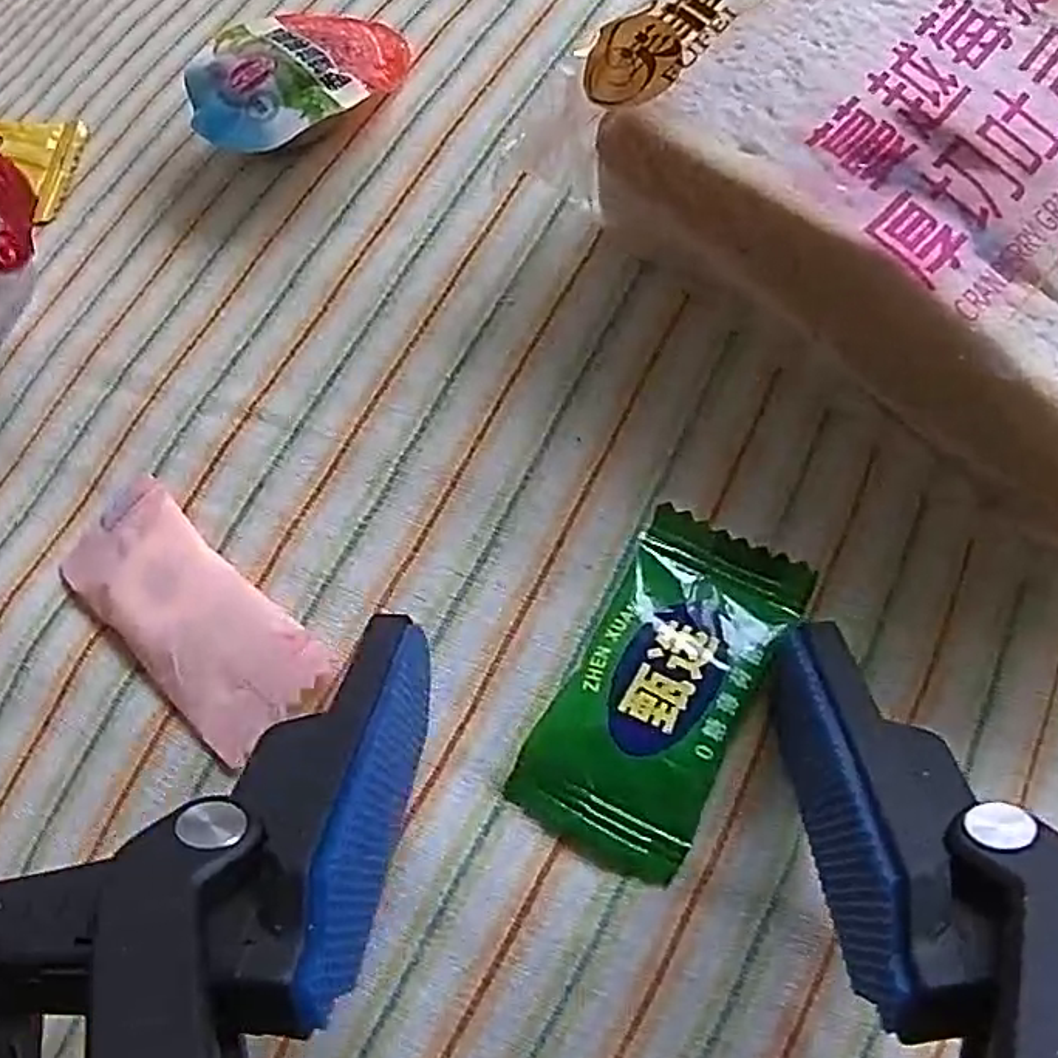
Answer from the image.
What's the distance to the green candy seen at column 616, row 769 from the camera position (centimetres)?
11.5 centimetres
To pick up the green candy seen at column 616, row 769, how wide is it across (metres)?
0.022 metres
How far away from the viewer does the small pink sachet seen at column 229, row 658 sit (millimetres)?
124 millimetres
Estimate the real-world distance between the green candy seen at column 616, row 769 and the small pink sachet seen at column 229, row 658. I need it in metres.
0.056 metres
